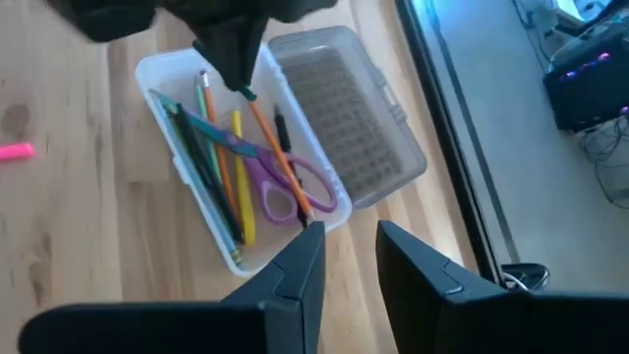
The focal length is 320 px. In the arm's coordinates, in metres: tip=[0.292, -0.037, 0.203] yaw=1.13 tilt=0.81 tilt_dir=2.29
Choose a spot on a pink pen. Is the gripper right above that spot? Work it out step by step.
Pink pen: at (21, 150)
Where the gripper would land: (241, 275)
Gap right in the image ≈ -0.181 m
Gap up in the image ≈ 0.086 m
Image right, in the arm's axes = (cos(yaw), sin(yaw)) = (cos(1.13), sin(1.13)) = (0.427, 0.904)
Image up, in the arm's axes = (-sin(yaw), cos(yaw)) = (-0.904, 0.427)
Move = gap right × image right + gap up × image up = -0.181 × (0.427, 0.904) + 0.086 × (-0.904, 0.427) = (-0.155, -0.127) m
Target = tip + move = (0.292, -0.037) + (-0.155, -0.127) = (0.137, -0.164) m
Length of the move = √((-0.155)² + (-0.127)²) = 0.200 m
Lined up (within 0.02 m)? 0.200 ≥ 0.02, so no
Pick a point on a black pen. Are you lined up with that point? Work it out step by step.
Black pen: at (280, 123)
Where the gripper would land: (241, 275)
Gap right in the image ≈ 0.026 m
Gap up in the image ≈ 0.159 m
Image right, in the arm's axes = (cos(yaw), sin(yaw)) = (cos(1.13), sin(1.13)) = (0.427, 0.904)
Image up, in the arm's axes = (-sin(yaw), cos(yaw)) = (-0.904, 0.427)
Move = gap right × image right + gap up × image up = 0.026 × (0.427, 0.904) + 0.159 × (-0.904, 0.427) = (-0.133, 0.091) m
Target = tip + move = (0.292, -0.037) + (-0.133, 0.091) = (0.159, 0.054) m
Length of the move = √((-0.133)² + 0.091²) = 0.161 m
Lined up (within 0.02 m)? 0.161 ≥ 0.02, so no
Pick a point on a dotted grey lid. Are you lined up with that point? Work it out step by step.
Dotted grey lid: at (352, 109)
Where the gripper would land: (241, 275)
Gap right in the image ≈ 0.121 m
Gap up in the image ≈ 0.206 m
Image right, in the arm's axes = (cos(yaw), sin(yaw)) = (cos(1.13), sin(1.13)) = (0.427, 0.904)
Image up, in the arm's axes = (-sin(yaw), cos(yaw)) = (-0.904, 0.427)
Move = gap right × image right + gap up × image up = 0.121 × (0.427, 0.904) + 0.206 × (-0.904, 0.427) = (-0.135, 0.197) m
Target = tip + move = (0.292, -0.037) + (-0.135, 0.197) = (0.157, 0.160) m
Length of the move = √((-0.135)² + 0.197²) = 0.239 m
Lined up (within 0.02 m)? 0.239 ≥ 0.02, so no
